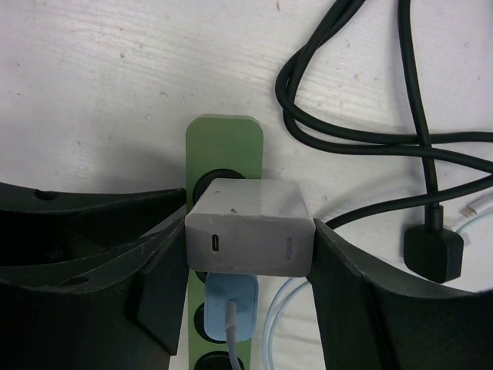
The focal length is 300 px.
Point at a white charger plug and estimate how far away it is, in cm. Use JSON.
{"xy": [249, 227], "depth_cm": 12.6}
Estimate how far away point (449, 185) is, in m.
0.221
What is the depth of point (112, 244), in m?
0.171
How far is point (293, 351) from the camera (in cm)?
25.6
